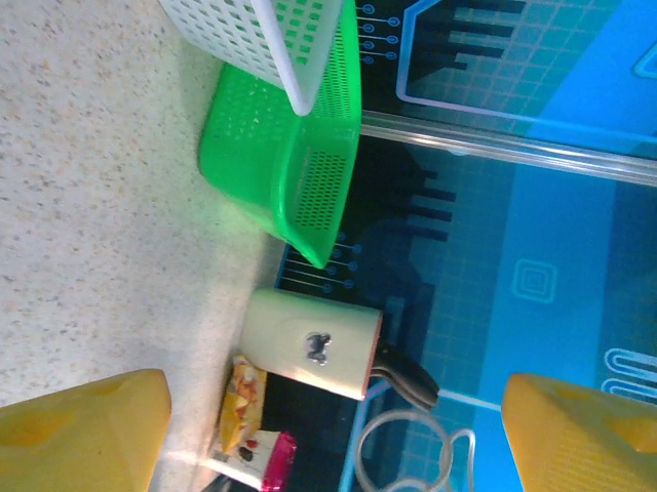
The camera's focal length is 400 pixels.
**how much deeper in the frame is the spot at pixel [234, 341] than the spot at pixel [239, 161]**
24.3 centimeters

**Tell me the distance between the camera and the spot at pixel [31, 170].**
20.9 centimeters

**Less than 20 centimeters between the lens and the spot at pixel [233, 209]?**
no

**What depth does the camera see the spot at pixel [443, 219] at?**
80.6 centimeters

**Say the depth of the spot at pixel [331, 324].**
59.2 centimeters

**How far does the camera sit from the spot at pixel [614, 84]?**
61.0 centimeters

